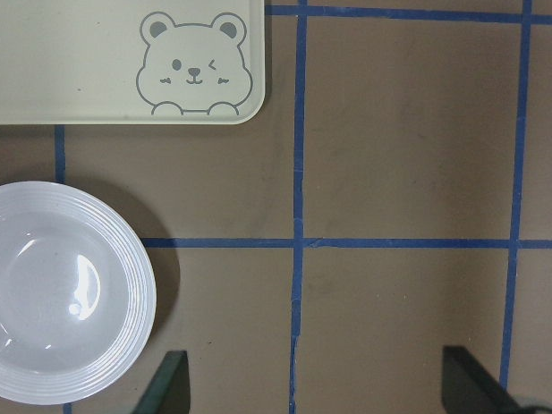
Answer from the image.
Is the surface at column 185, row 135 nearer the camera than the surface at column 180, row 362, or is it the reverse?
The surface at column 180, row 362.
In this photo, does the surface at column 1, row 249 lie less than 0.3 meters from the point the shot was taken from? (Y/N)
N.
Can you tell how far the surface at column 179, row 265 is from the camera?
Around 0.440 meters.
How much distance separates the camera from the surface at column 182, row 134?
Around 0.427 meters.
Quick check: how far is the surface at column 398, row 149 from the surface at column 185, row 135?
Around 0.222 meters.
How much distance separates the camera from the surface at column 165, row 9?
Around 0.413 meters.
Give me the range from the camera to the surface at column 398, row 149.
Around 0.437 meters.
